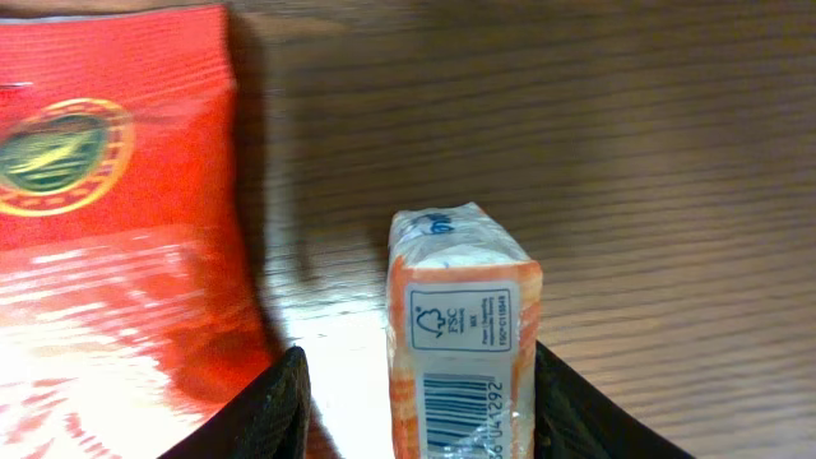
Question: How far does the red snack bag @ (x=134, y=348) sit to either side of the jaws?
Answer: Best guess: 5.4 cm to the left.

